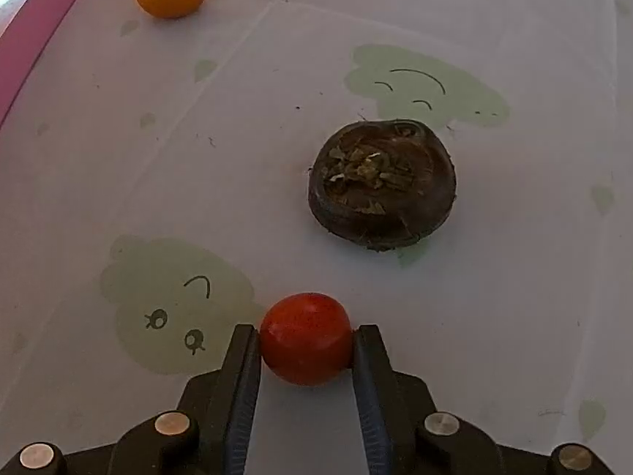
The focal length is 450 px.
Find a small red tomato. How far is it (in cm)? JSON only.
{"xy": [304, 333], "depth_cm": 11.5}
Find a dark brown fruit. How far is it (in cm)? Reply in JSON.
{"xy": [381, 187], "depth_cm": 12.8}
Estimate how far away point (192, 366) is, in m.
0.133
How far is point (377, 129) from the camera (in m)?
0.138
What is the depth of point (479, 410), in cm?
11.7
